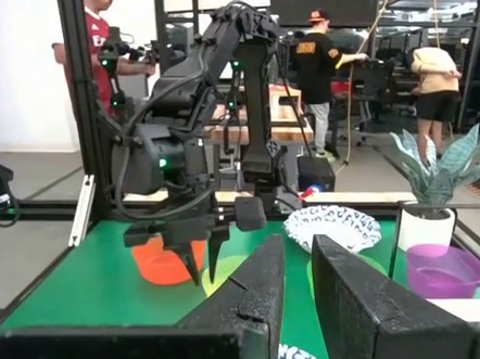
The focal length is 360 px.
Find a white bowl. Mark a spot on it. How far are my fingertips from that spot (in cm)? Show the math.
Where the fingertips would meet: pixel (310, 256), depth ~ 10.9 cm
White bowl: pixel (336, 221), depth ~ 67.1 cm
Ahead = object depth - fingertip depth = 67.1 - 10.9 = 56.2 cm
Right of the fingertips ~ 10.2 cm
Down from the fingertips ~ 3.0 cm
Distance = sqrt(ahead**2 + right**2 + down**2) = sqrt(56.2**2 + 10.2**2 + 3.0**2) = 57.2 cm
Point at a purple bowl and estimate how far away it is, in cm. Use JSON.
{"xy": [447, 272], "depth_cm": 56.3}
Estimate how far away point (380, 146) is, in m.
3.491
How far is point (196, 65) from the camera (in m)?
0.428
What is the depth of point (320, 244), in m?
0.097
